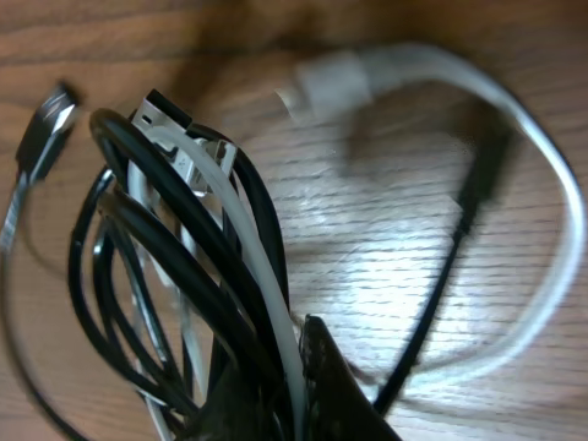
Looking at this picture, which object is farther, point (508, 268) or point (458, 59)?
point (508, 268)

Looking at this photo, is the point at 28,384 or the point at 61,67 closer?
the point at 61,67

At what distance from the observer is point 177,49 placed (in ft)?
0.412

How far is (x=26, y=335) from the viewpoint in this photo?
226 millimetres

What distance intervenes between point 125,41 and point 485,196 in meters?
0.125

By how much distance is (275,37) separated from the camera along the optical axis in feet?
0.381

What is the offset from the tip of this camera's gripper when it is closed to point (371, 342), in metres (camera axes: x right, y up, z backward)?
(0.034, -0.013, -0.061)

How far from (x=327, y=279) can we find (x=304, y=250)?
0.56 inches

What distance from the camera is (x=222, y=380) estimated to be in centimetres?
6.9

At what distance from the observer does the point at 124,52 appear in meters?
0.131

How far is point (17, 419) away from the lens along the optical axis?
280 mm

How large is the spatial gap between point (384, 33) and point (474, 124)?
35 mm

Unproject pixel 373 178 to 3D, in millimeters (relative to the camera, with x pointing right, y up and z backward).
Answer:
(25, 13, -126)

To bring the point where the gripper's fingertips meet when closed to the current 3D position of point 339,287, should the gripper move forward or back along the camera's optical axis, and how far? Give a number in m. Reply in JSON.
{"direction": "forward", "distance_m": 0.054}

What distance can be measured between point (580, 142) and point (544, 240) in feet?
0.098

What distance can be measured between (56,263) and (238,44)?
0.143 metres

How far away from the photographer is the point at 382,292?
144 mm

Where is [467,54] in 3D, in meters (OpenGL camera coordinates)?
(0.045, 0.043, -0.105)

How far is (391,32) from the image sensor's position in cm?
10.7

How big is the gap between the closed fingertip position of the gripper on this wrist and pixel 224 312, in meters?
0.026

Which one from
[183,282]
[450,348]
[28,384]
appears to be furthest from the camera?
[28,384]

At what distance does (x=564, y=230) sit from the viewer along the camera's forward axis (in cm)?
11.7

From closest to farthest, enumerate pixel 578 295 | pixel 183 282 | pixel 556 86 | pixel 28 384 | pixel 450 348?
pixel 183 282
pixel 556 86
pixel 578 295
pixel 450 348
pixel 28 384

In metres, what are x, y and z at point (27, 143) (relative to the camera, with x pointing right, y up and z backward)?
(-0.112, 0.032, -0.161)

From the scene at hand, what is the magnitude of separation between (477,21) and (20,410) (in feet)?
1.147

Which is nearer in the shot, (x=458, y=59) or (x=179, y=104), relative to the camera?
(x=458, y=59)

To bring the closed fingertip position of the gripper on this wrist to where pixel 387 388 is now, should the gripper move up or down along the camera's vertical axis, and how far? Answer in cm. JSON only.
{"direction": "down", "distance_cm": 3.4}
